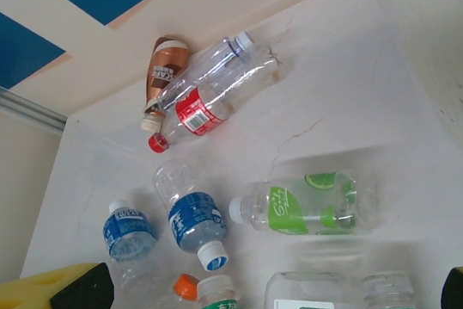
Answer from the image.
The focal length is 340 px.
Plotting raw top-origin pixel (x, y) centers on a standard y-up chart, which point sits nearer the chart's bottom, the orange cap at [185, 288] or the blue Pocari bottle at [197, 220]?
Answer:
The blue Pocari bottle
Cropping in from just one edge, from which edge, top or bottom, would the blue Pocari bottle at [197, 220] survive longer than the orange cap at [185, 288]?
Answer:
Bottom
